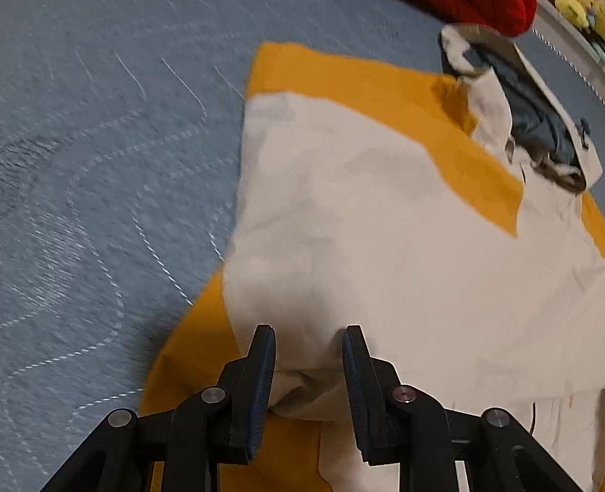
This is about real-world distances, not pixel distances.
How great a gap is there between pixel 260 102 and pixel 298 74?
44 millimetres

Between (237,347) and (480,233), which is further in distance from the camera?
(480,233)

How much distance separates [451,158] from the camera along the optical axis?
0.23 m

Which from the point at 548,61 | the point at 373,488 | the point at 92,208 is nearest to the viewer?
the point at 373,488

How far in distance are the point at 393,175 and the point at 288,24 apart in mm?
227

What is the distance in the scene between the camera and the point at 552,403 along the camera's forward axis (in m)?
0.20

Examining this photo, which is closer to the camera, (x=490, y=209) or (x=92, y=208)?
(x=92, y=208)

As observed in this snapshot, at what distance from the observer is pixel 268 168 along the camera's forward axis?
189mm

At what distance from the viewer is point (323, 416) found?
0.14m

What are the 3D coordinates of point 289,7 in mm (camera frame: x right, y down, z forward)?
(-17, -290, 305)

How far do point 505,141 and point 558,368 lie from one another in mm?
228

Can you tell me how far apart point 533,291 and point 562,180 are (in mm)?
186

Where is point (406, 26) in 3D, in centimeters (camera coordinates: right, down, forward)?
(15.1, -32.4, 36.6)

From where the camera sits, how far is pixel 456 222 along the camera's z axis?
213 mm

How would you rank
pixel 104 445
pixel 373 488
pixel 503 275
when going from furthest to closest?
pixel 503 275
pixel 373 488
pixel 104 445

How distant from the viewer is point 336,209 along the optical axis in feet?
0.58

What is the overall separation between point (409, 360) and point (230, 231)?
13.3cm

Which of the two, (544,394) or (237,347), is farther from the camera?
(544,394)

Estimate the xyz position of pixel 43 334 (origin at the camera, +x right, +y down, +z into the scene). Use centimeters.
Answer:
(-15.5, 5.2, 13.6)

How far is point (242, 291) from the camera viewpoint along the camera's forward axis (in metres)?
0.16

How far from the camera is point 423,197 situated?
0.682 ft

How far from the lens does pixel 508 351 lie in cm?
19.6

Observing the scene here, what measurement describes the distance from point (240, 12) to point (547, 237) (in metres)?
0.41
